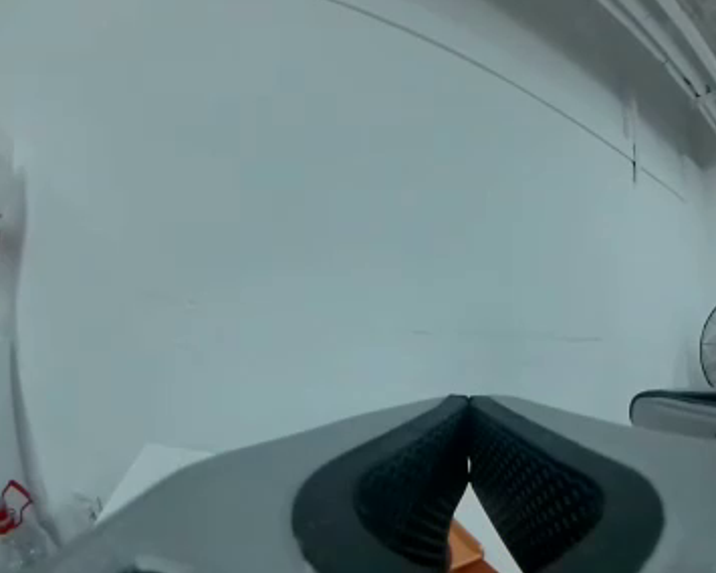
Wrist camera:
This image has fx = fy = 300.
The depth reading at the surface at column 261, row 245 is 890 mm.
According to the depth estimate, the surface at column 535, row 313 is 1081 mm from the camera.
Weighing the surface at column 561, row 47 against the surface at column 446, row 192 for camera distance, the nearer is the surface at column 446, row 192.
